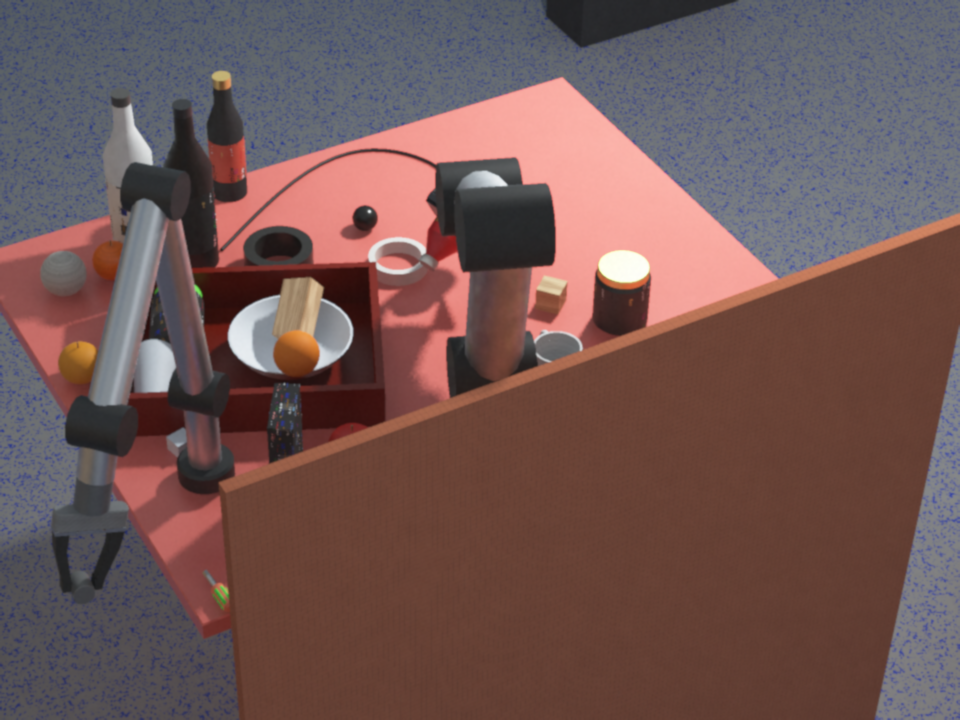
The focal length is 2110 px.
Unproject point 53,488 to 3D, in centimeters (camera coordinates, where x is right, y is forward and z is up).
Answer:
(-85.9, 425.0, -25.9)

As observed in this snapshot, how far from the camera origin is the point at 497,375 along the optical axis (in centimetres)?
294.2

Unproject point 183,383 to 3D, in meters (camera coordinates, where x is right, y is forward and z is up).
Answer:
(-0.405, 2.880, -0.032)

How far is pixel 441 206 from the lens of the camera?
3.088 metres

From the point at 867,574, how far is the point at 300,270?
1.006 m

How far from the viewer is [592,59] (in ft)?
18.027

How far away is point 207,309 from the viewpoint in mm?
3313

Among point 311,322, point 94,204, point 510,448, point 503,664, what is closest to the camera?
point 510,448

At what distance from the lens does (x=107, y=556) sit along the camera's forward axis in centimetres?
263.1

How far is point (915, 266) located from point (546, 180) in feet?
2.866

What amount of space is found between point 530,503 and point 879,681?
1.031 metres

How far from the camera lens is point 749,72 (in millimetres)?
5461

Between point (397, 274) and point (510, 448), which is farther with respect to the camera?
point (397, 274)

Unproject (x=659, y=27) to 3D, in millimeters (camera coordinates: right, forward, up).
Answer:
(478, 5620, 886)

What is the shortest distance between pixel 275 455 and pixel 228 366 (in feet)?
1.160

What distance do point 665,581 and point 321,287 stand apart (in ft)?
2.294

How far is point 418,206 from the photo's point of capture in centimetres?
353.3

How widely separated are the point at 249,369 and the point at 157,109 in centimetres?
222.3

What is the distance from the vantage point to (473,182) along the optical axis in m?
2.969

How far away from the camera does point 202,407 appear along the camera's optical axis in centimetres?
289.7

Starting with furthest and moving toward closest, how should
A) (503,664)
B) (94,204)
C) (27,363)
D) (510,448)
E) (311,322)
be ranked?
(94,204), (27,363), (311,322), (503,664), (510,448)
